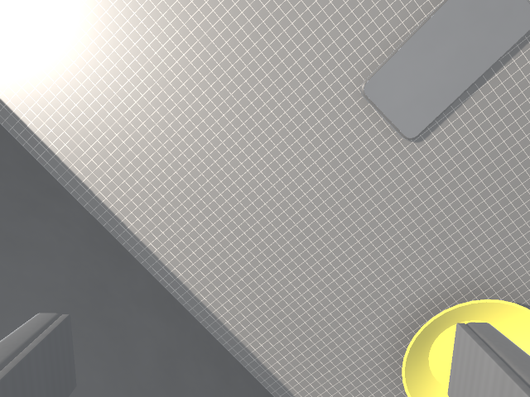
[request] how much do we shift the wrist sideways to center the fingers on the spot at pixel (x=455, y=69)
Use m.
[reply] right by 0.173 m
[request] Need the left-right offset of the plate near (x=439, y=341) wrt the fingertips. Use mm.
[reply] right by 192 mm
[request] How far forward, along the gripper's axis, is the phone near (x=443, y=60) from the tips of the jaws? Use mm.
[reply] approximately 267 mm
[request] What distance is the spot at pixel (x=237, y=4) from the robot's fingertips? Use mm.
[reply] approximately 327 mm
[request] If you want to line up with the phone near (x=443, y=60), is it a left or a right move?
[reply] right
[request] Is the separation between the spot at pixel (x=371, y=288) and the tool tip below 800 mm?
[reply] yep
